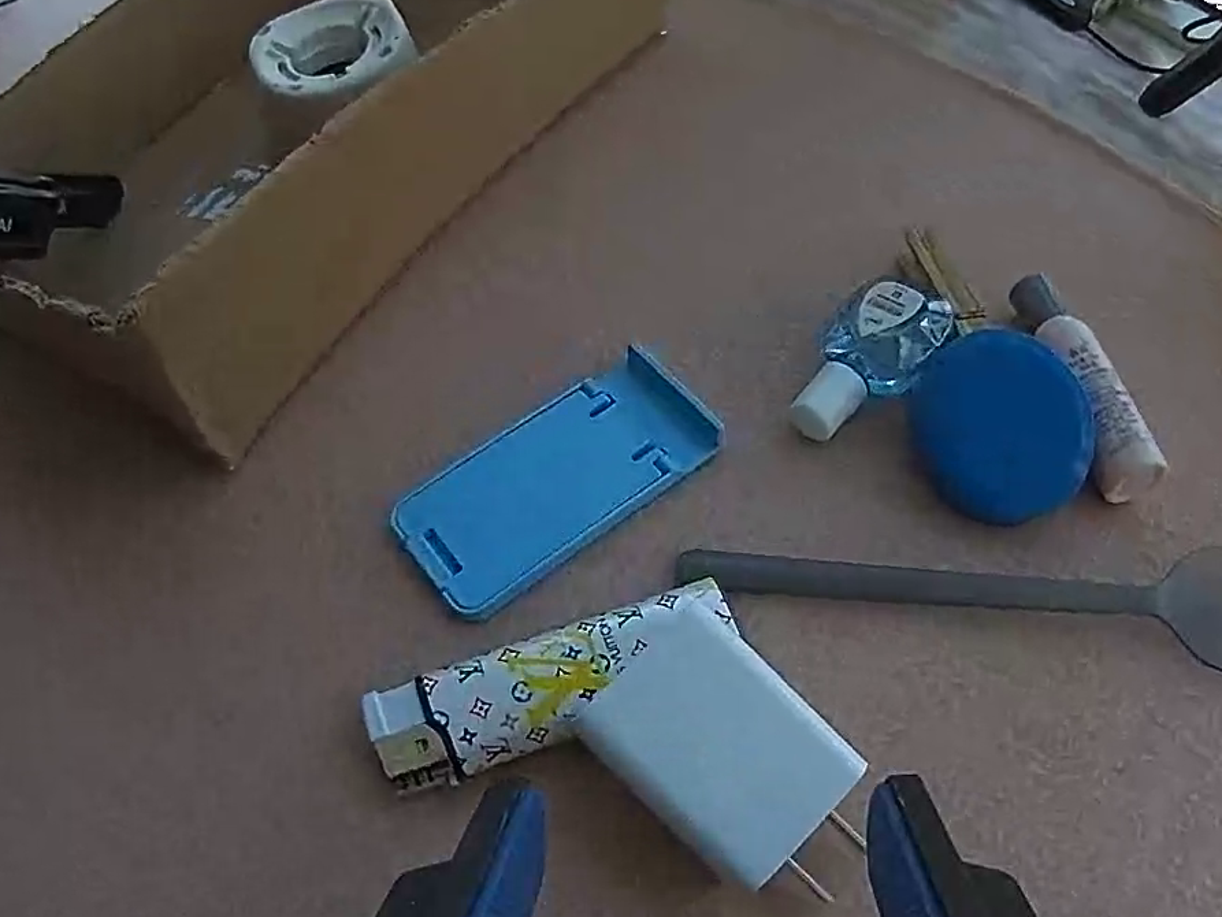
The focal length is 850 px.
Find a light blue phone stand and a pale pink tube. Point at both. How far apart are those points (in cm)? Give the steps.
Light blue phone stand: at (557, 476), depth ≈ 19.6 cm
Pale pink tube: at (1117, 423), depth ≈ 20.1 cm
Difference in the image plane ≈ 14.4 cm
Depth difference = 20.1 - 19.6 = 0.5 cm
Distance = sqrt(difference in the image plane^2 + depth difference^2) = sqrt(14.4^2 + 0.5^2) = 14.4 cm
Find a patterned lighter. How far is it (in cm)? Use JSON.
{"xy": [509, 689], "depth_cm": 16.7}
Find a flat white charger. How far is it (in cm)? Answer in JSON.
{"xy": [721, 764], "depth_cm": 14.7}
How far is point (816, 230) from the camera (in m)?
0.246
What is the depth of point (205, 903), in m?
0.149
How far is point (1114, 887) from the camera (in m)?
0.168
